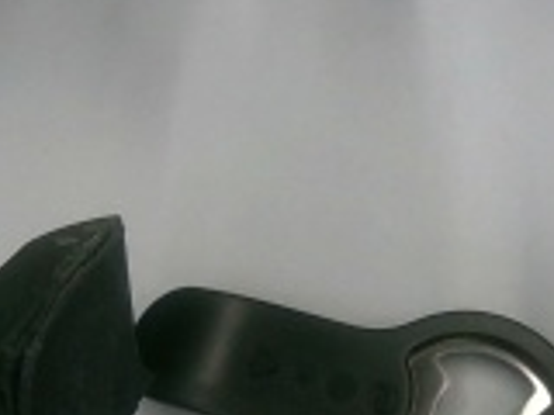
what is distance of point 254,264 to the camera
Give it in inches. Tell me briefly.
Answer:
The camera is 6.8 inches from point 254,264.
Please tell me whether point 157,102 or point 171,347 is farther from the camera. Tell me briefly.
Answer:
Point 157,102 is the more distant one.
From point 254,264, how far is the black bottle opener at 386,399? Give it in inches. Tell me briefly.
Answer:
Close to 1.9 inches.
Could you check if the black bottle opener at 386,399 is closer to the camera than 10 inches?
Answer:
yes
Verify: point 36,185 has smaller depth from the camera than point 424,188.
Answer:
no
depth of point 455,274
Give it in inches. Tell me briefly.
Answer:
About 6.3 inches.
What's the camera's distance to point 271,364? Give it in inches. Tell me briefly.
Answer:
Somewhere near 5.8 inches.
